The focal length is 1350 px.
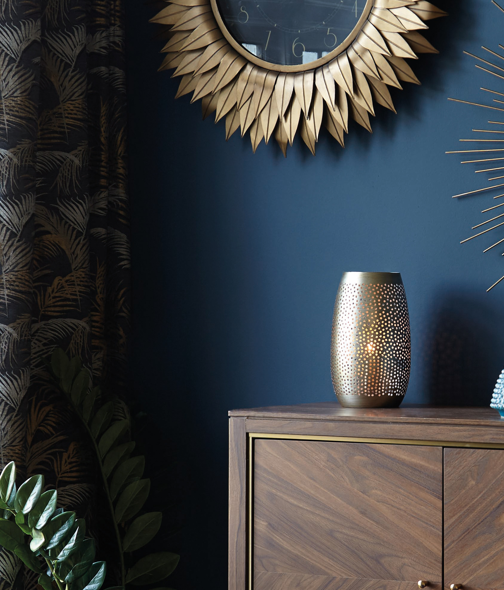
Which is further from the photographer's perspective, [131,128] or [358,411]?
[131,128]

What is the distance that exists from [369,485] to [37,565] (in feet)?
2.63

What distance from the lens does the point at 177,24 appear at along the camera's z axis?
348cm

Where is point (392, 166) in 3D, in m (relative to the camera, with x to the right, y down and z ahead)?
(0.34, -0.31, 3.27)

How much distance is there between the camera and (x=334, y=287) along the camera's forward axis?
333 cm

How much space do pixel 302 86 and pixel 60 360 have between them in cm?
89

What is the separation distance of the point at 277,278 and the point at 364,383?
500mm

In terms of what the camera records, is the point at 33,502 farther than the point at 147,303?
No

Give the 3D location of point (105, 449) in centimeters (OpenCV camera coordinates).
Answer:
(-35, 37, 327)

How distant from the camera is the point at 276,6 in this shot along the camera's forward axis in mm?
3362

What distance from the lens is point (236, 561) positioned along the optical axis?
2916mm

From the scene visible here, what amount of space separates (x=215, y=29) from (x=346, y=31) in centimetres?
36

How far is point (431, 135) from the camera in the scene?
3.22 metres

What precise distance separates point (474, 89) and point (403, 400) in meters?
0.76

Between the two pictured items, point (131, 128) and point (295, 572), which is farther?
point (131, 128)

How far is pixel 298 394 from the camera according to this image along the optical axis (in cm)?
337

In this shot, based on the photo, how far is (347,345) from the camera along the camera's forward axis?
302 cm

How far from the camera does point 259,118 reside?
11.1 feet

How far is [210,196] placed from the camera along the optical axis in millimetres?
3498

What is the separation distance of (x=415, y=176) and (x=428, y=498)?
878mm

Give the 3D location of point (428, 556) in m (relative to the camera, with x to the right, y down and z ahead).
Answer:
(0.36, 0.53, 2.70)
